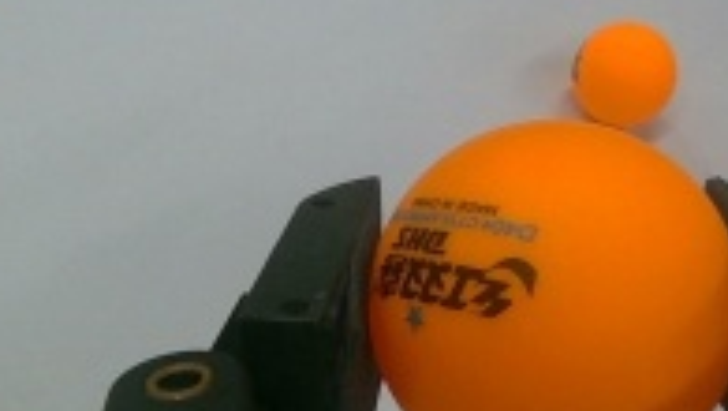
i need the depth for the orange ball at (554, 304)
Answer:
0.079 m
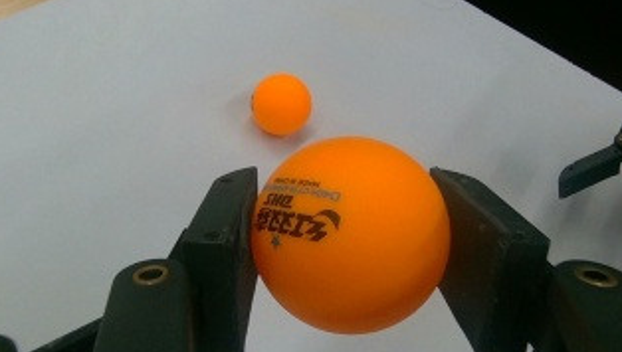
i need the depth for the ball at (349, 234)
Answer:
0.080 m
